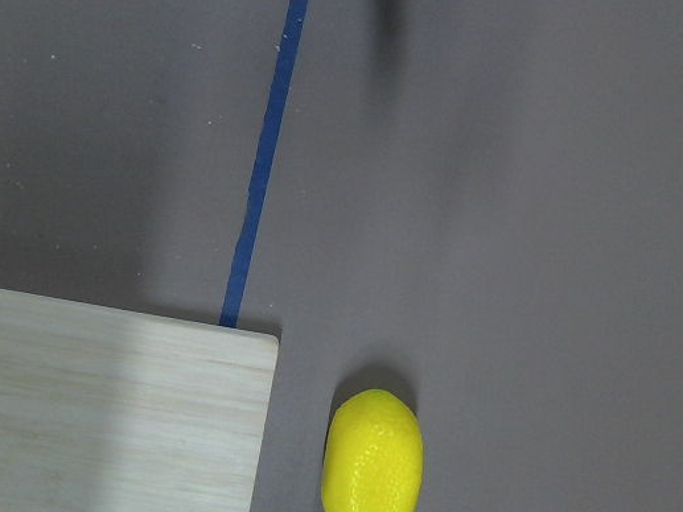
<question>I'd like the distance from the camera to the spot at [679, 214]. In m, please. Tell me briefly.</question>
<answer>The depth is 0.374 m.</answer>
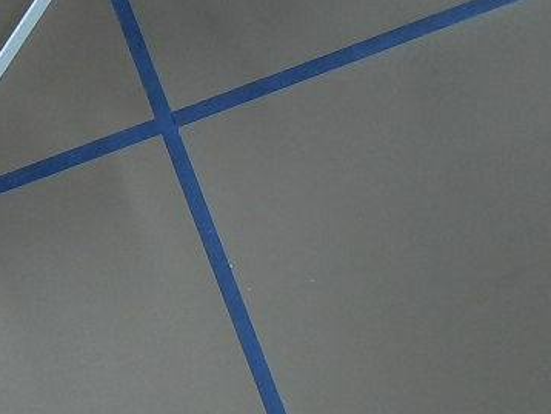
<question>I'd like the distance from the camera to the spot at [139, 251]. In m, please. Tell me briefly.</question>
<answer>The depth is 0.403 m.</answer>
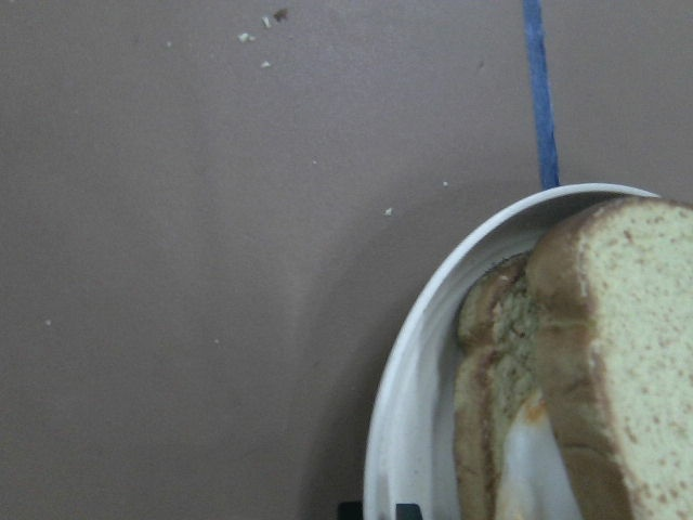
<question>I'd like the distance from the camera to the spot at [4, 37]. In m, please. Tell me briefly.</question>
<answer>The depth is 0.144 m.</answer>
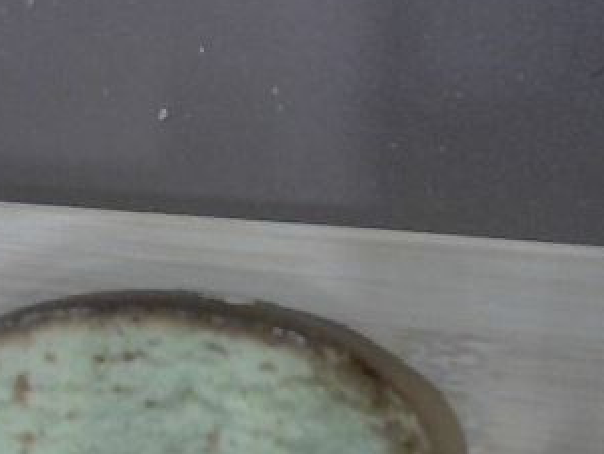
<question>I'd like the distance from the camera to the spot at [431, 200]. In m, please. Tell me briefly.</question>
<answer>The depth is 0.180 m.</answer>
